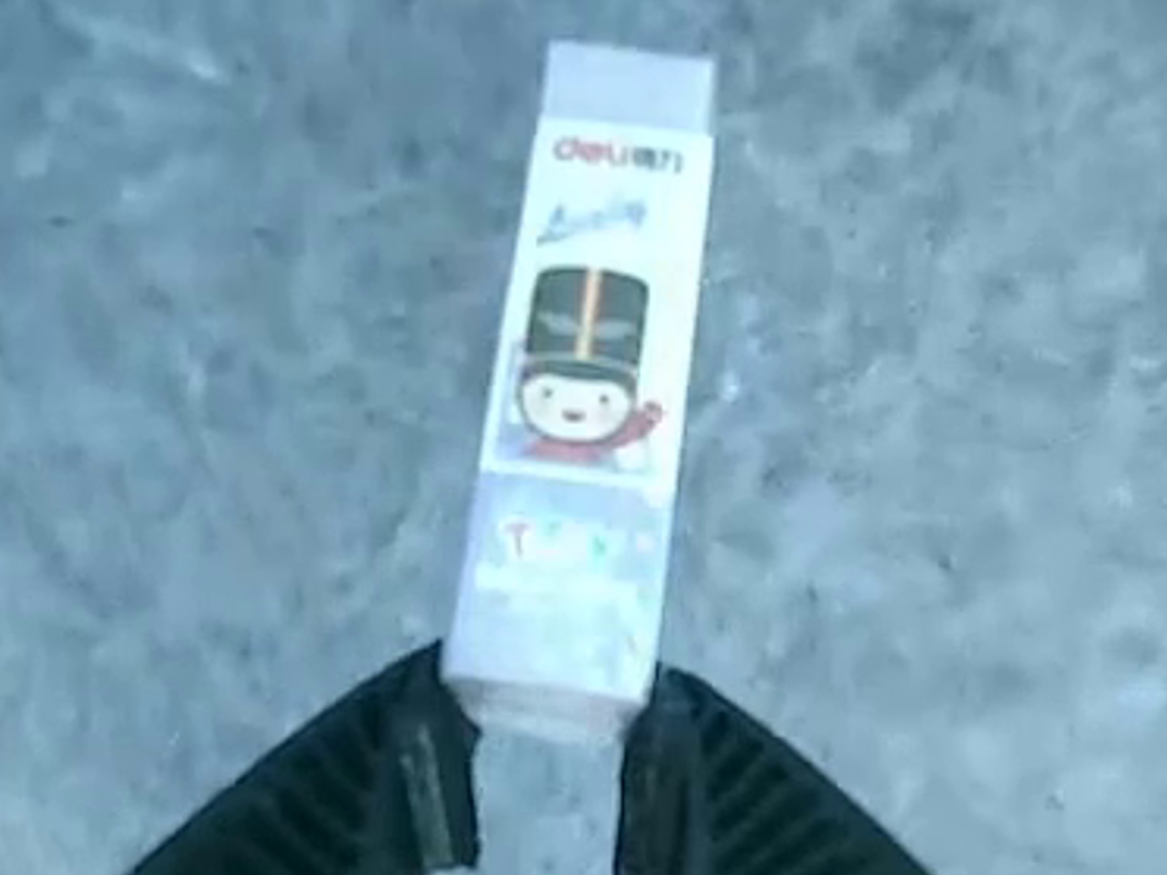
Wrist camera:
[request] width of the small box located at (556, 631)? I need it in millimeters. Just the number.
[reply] 16
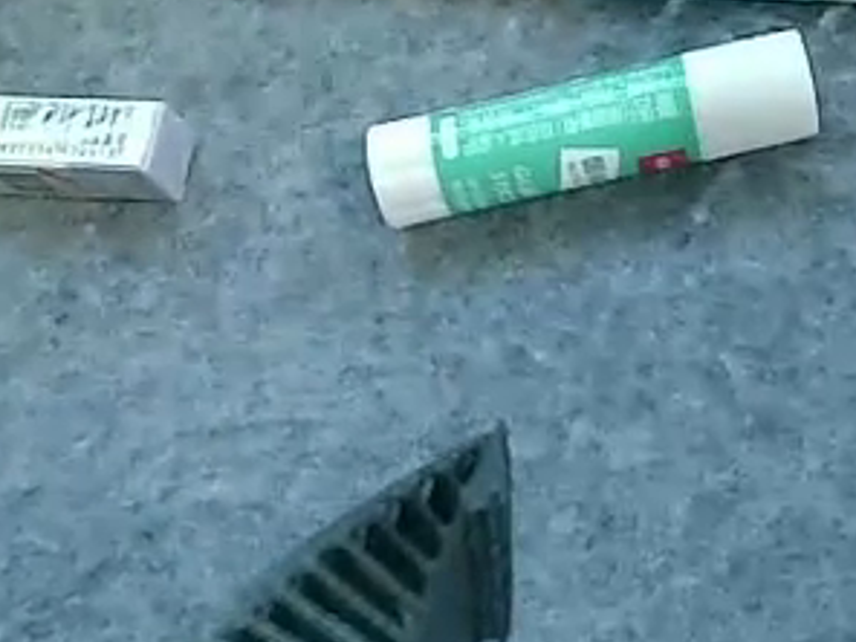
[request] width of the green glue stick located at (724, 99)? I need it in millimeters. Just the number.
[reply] 18
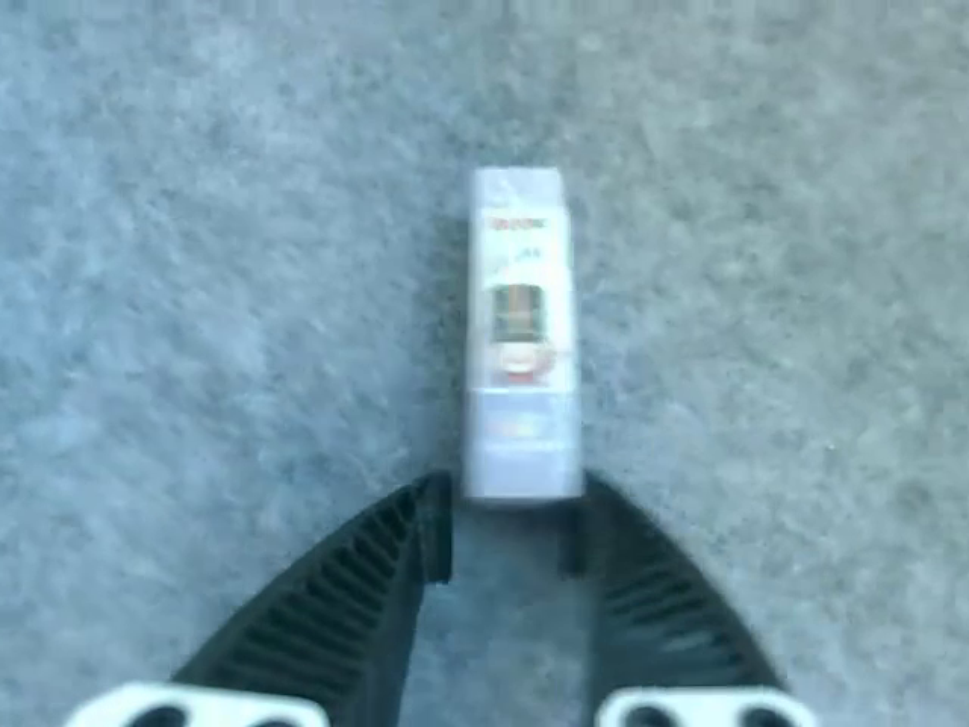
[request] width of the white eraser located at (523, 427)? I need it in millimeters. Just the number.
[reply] 20
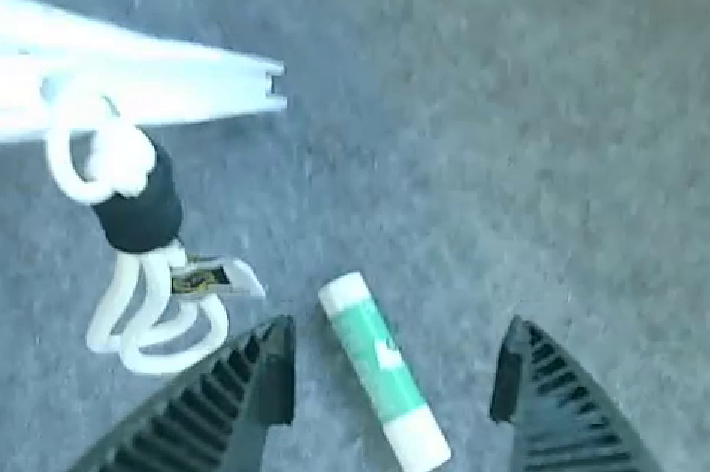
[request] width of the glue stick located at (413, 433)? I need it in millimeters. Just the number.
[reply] 18
